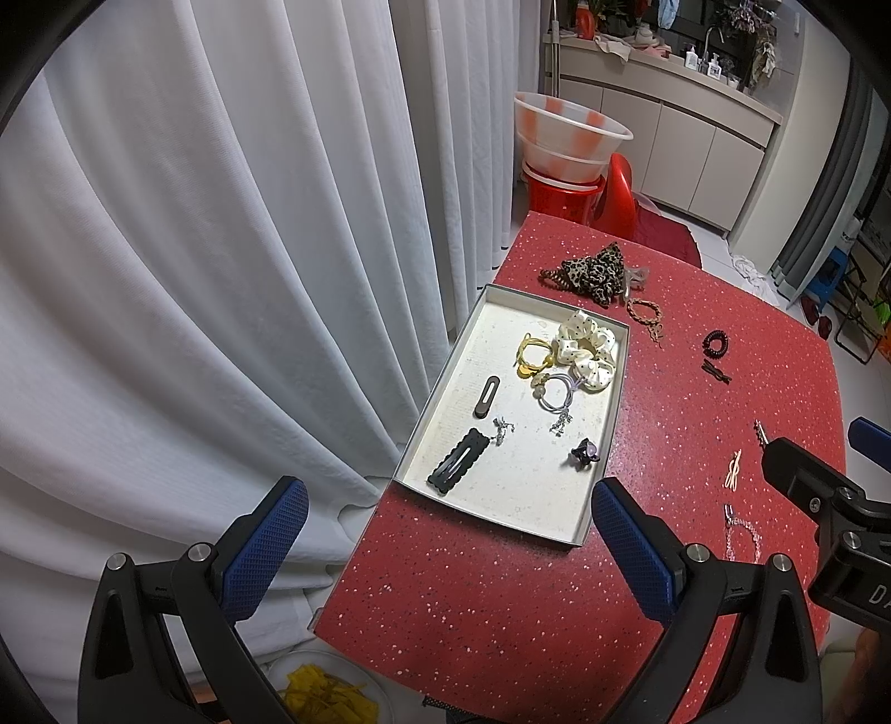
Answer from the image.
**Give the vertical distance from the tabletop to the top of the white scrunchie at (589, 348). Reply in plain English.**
It reaches 6.3 centimetres.

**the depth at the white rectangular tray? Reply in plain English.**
It's 35.4 centimetres away.

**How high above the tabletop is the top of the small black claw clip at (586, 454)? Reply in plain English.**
It reaches 3.0 centimetres.

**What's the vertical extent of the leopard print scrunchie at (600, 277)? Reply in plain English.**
It's 4.0 centimetres tall.

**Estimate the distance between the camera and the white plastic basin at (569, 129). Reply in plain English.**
About 80.5 centimetres from the camera.

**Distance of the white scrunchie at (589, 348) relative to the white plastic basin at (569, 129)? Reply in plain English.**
About 85.0 centimetres.

